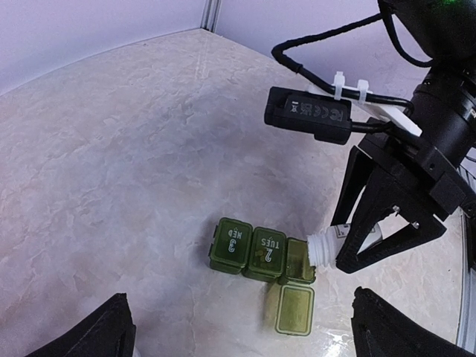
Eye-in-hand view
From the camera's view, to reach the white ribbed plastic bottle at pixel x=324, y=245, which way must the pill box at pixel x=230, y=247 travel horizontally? right
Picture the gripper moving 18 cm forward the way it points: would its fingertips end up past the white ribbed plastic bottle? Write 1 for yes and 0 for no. 1
